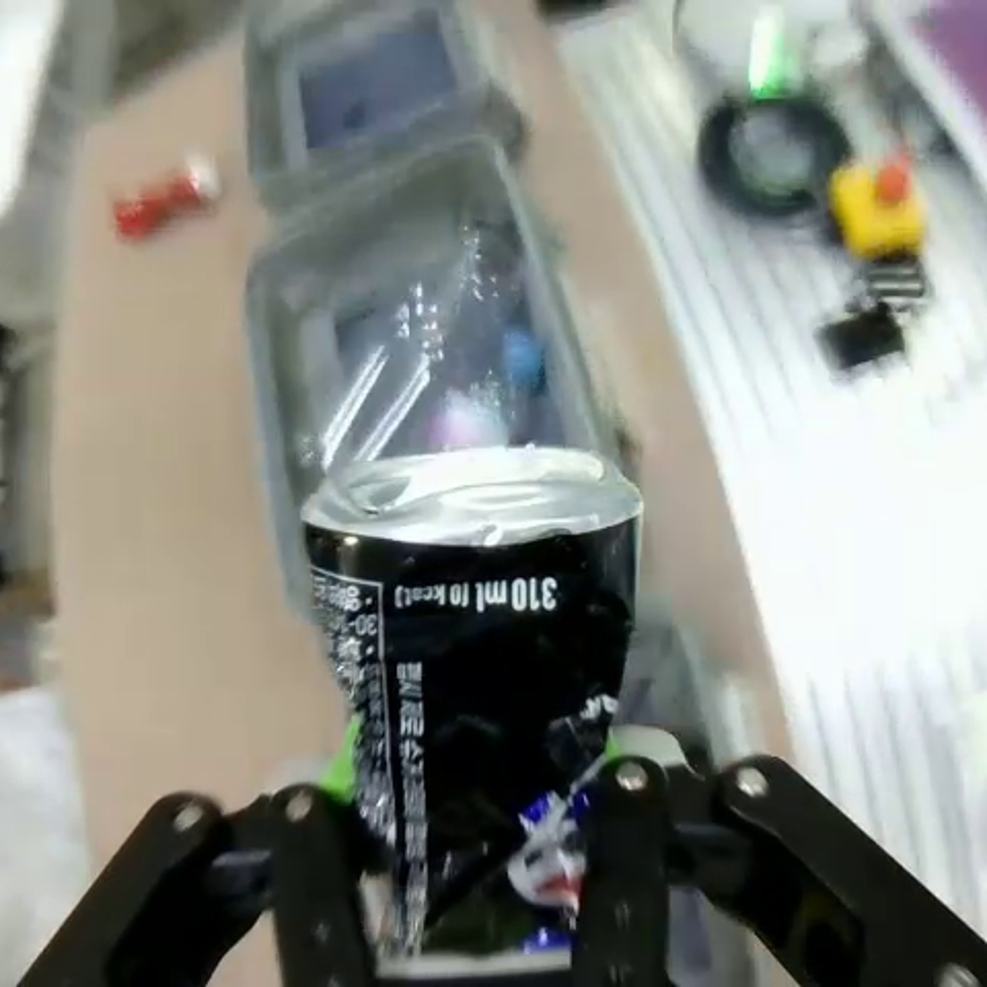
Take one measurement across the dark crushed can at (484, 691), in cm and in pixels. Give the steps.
Actual size ≈ 4.1 cm
Endpoints: (352, 711), (622, 671)
Apparent size = √((622 − 352)² + (711 − 671)²) = 273 px
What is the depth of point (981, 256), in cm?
56.3
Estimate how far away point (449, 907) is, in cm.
10.8
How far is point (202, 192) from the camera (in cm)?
68.6
